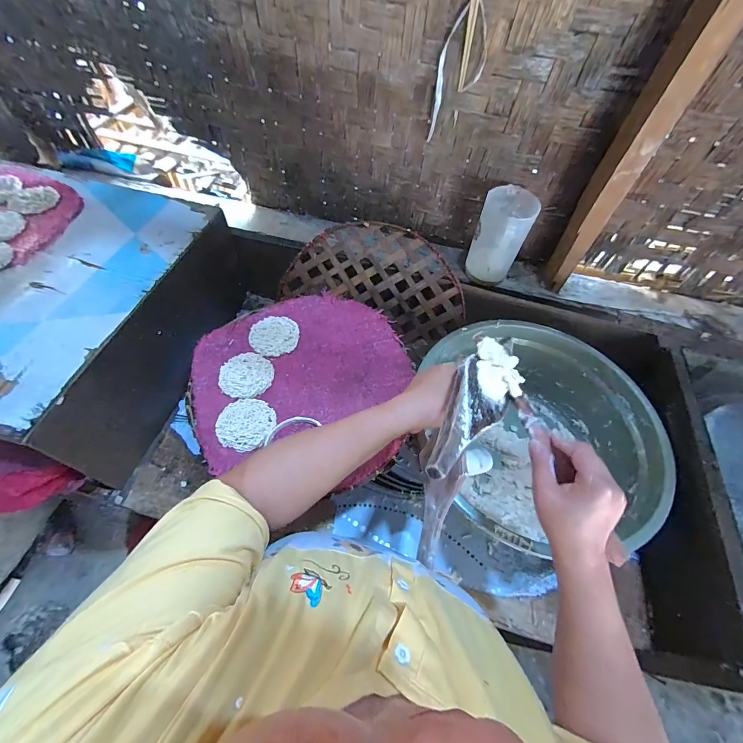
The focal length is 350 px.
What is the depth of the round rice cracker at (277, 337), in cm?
58.7
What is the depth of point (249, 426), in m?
0.494
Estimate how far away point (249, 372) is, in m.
0.540
